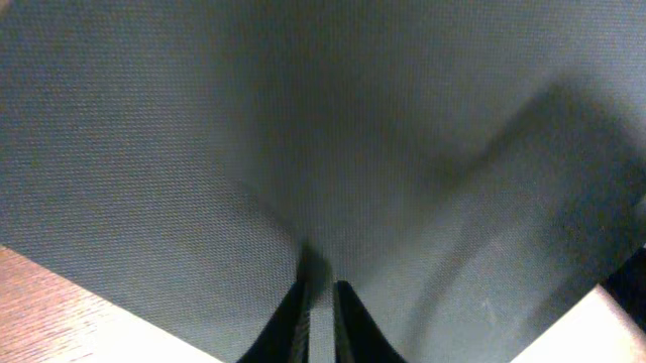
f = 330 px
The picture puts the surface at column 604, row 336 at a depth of 9.9 inches.
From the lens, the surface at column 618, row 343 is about 10.1 inches away.
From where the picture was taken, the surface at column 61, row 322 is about 6.8 inches away.
